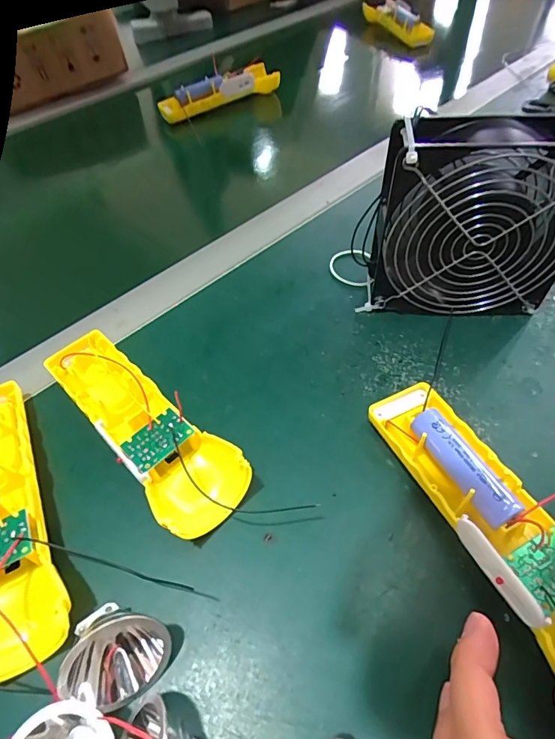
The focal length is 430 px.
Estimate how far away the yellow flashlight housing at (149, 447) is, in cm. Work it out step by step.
Endpoints: (87, 333), (224, 522)
Real size: about 14.2 cm
Apparent size = sqrt((224 - 87)^2 + (522 - 333)^2) = 233 px
Distance from the camera = focal length * real size / apparent size = 430 * 14.2 / 233 = 26.2 cm
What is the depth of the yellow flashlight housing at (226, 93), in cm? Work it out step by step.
Endpoints: (158, 110), (279, 72)
Real size: about 17.2 cm
Apparent size = sqrt((279 - 158)^2 + (110 - 72)^2) = 127 px
Distance from the camera = focal length * real size / apparent size = 430 * 17.2 / 127 = 58.2 cm
